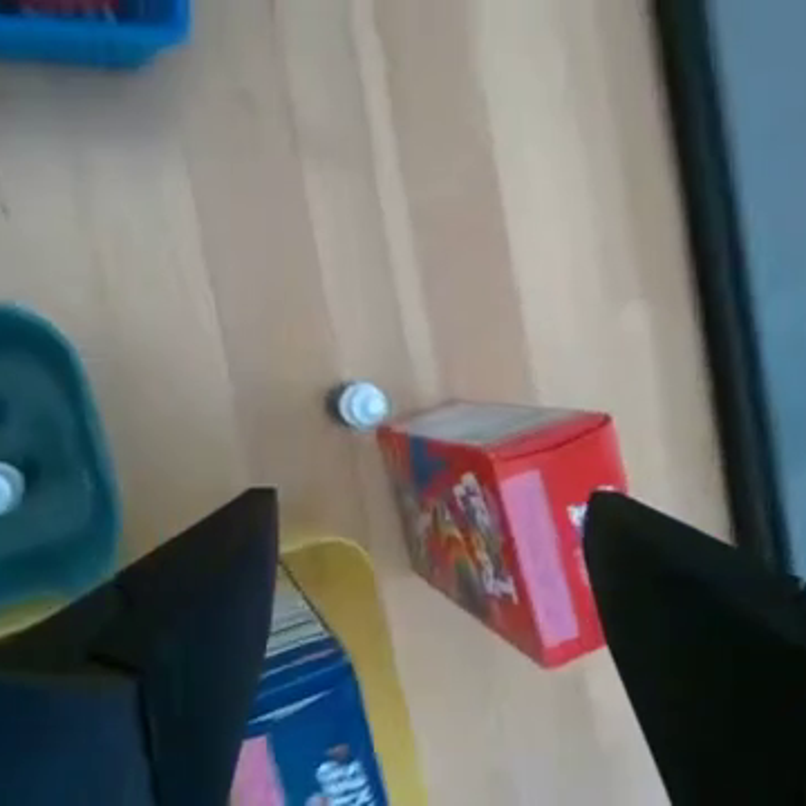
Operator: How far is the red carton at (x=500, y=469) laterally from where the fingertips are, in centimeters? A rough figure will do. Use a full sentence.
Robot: To line the gripper up with the red carton, it needs to move 3 centimetres right.
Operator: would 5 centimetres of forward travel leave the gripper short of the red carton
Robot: yes
